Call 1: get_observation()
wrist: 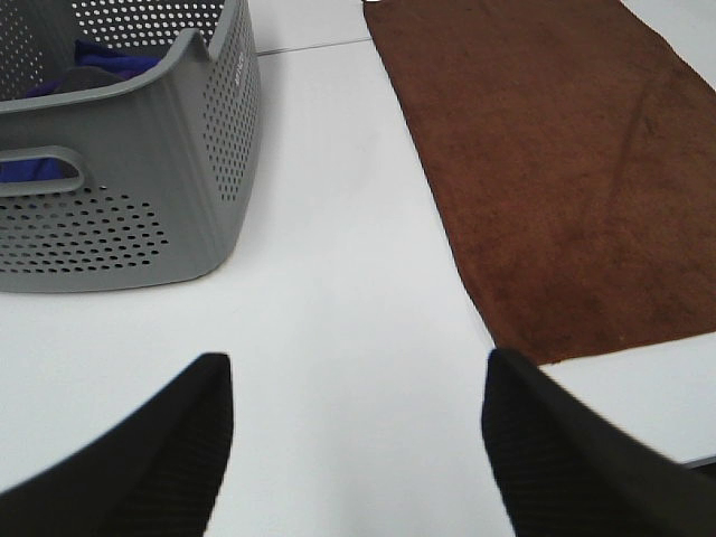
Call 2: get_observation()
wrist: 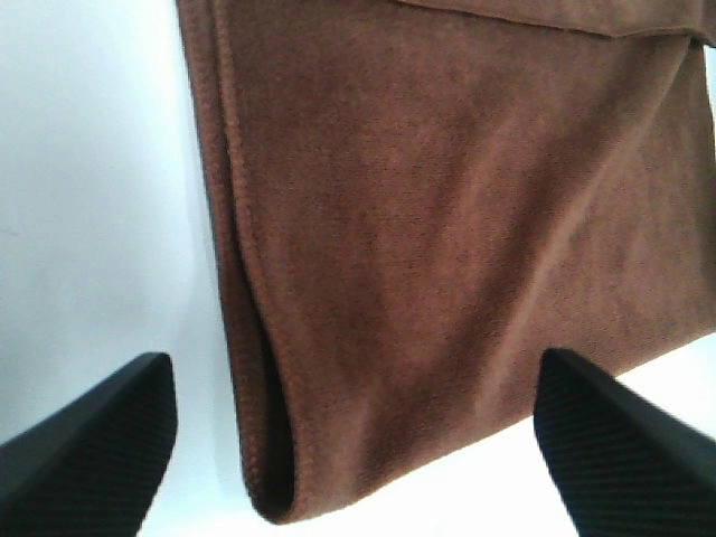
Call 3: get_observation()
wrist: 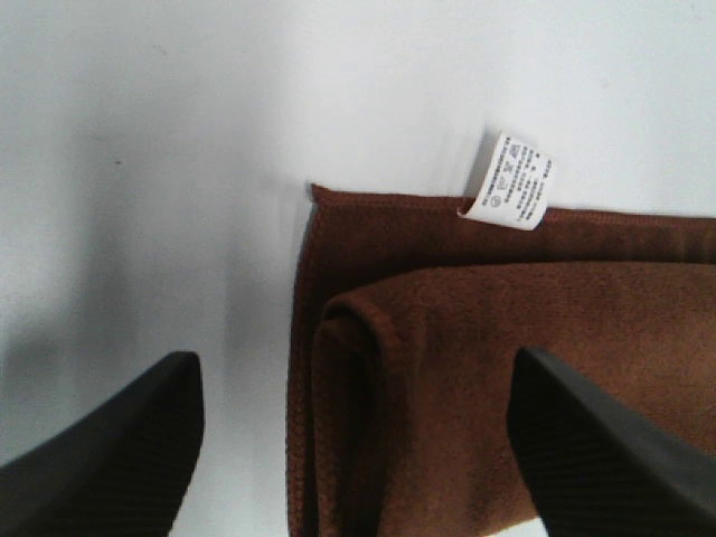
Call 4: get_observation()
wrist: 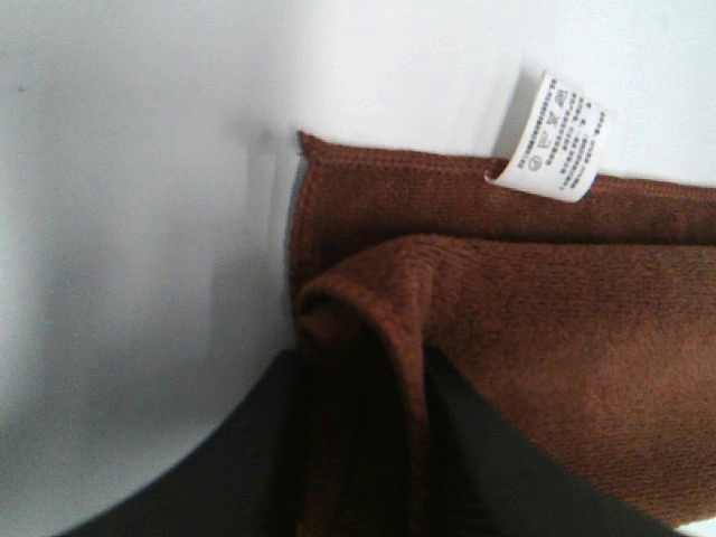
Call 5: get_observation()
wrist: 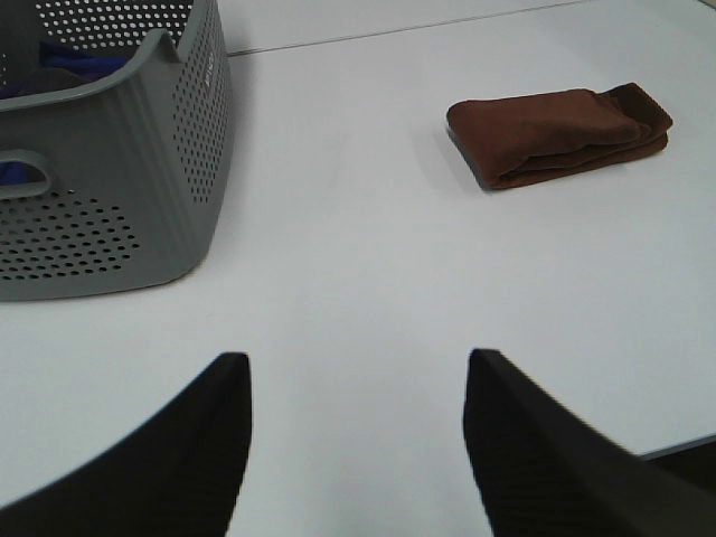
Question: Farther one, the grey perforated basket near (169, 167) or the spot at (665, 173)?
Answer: the spot at (665, 173)

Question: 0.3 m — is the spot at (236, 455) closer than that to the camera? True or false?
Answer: true

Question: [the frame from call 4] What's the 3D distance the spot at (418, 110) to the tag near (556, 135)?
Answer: 0.036 m

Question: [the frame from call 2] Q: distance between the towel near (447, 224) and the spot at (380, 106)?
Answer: 0.053 m

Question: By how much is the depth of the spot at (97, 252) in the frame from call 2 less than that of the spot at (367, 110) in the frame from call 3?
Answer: 0.025 m

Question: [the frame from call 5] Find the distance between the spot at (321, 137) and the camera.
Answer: 0.580 m

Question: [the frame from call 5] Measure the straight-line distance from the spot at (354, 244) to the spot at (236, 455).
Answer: 0.374 m

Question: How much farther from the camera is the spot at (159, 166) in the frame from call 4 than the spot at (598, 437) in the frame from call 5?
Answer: 0.028 m

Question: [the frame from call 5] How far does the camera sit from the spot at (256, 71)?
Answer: 0.666 m

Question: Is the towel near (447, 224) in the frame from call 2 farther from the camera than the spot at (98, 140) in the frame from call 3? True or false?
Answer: true

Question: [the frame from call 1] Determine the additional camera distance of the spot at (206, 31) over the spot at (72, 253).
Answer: 0.244 m

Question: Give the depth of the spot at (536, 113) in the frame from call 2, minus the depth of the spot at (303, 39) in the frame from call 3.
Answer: 0.095 m

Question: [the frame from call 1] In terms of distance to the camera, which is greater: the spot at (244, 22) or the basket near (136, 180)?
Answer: the spot at (244, 22)

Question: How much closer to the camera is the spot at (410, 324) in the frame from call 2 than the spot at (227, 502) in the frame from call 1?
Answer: 0.141 m

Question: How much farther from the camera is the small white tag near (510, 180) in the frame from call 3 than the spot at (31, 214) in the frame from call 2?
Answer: 0.046 m

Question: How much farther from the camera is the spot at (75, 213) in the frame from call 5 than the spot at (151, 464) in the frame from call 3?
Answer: 0.282 m

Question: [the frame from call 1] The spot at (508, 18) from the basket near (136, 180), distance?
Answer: 0.556 m

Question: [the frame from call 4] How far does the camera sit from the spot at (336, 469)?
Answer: 0.109 m

